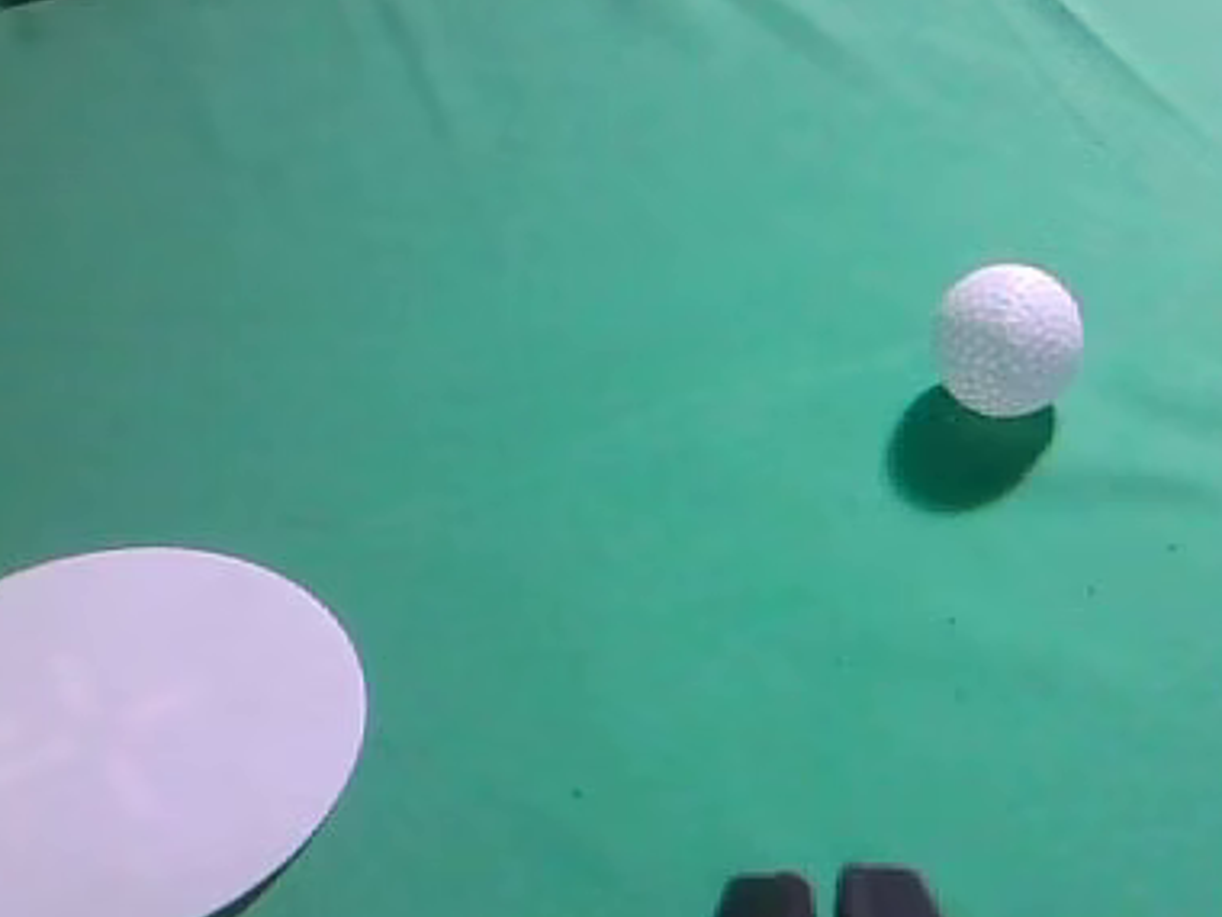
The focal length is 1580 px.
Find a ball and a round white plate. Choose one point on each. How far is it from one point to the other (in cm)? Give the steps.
Ball: at (1011, 339), depth ≈ 39.6 cm
Round white plate: at (117, 735), depth ≈ 36.6 cm
Gap in the image plane ≈ 23.1 cm
Depth gap = 39.6 - 36.6 = 3.0 cm
Total distance = √(gap in the image plane² + depth gap²) = √(23.1² + 3.0²) = 23.3 cm
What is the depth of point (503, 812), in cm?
35.2
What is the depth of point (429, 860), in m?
0.345
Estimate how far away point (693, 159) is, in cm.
52.1
